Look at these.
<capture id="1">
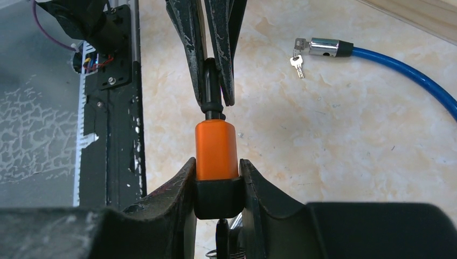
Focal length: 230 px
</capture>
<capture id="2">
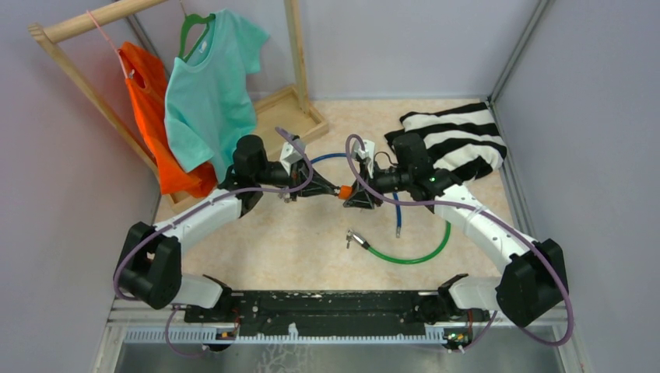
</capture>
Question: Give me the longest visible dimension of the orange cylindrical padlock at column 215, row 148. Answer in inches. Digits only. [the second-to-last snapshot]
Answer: 1.0

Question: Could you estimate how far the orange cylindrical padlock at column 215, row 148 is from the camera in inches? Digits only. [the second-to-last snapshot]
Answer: 3.9

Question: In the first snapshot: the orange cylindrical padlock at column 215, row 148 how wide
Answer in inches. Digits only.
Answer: 0.7

